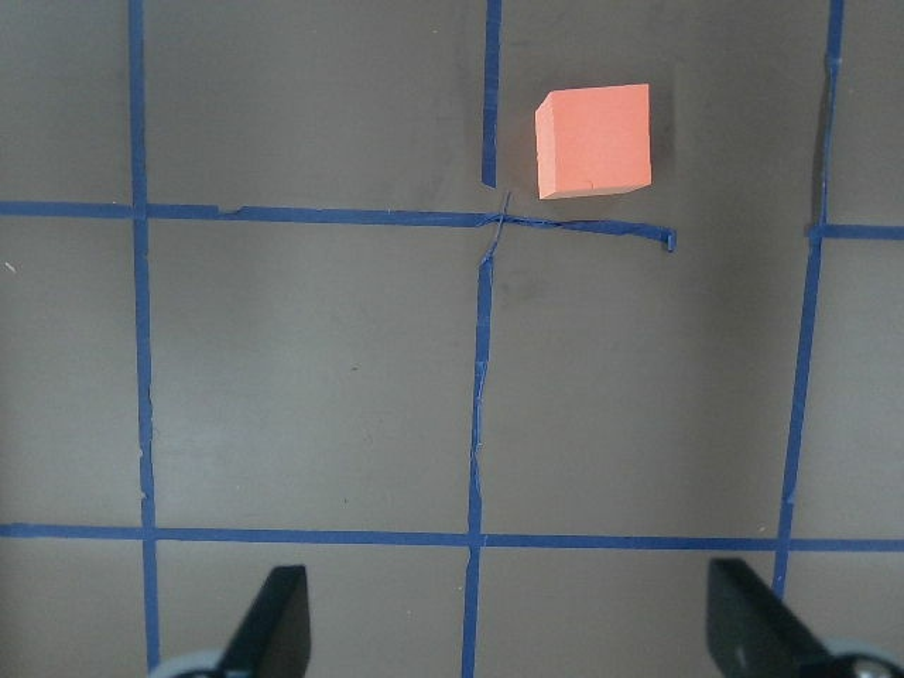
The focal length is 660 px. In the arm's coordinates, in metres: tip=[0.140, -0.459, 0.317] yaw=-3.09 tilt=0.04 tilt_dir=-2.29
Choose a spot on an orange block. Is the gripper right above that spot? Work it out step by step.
Orange block: at (595, 127)
Where the gripper would land: (463, 387)
Gap right in the image ≈ 0.082 m
Gap up in the image ≈ 0.168 m
Image right, in the arm's axes = (cos(yaw), sin(yaw)) = (cos(-3.09), sin(-3.09)) = (-0.999, -0.052)
Image up, in the arm's axes = (-sin(yaw), cos(yaw)) = (0.052, -0.999)
Move = gap right × image right + gap up × image up = 0.082 × (-0.999, -0.052) + 0.168 × (0.052, -0.999) = (-0.073, -0.172) m
New position = tip + move = (0.140, -0.459) + (-0.073, -0.172) = (0.067, -0.631) m
Length of the move = √((-0.073)² + (-0.172)²) = 0.187 m
Lined up (within 0.02 m)? 0.187 ≥ 0.02, so no
